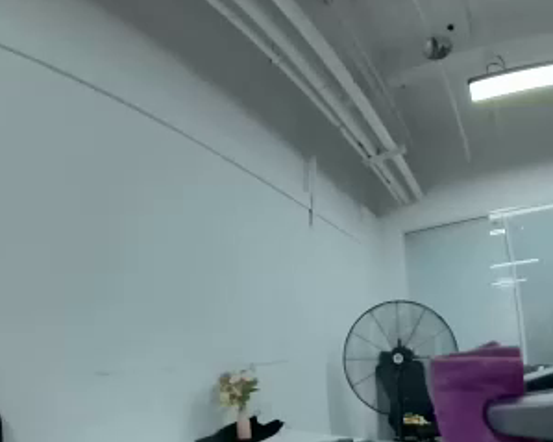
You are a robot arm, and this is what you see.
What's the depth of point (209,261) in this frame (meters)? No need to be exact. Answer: 1.38 meters
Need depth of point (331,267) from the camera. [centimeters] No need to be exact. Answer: 218 centimeters
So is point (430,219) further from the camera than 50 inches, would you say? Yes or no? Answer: yes
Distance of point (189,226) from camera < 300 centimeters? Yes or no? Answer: yes
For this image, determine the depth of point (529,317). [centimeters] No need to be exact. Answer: 175 centimeters
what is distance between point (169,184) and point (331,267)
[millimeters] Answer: 1345 millimeters
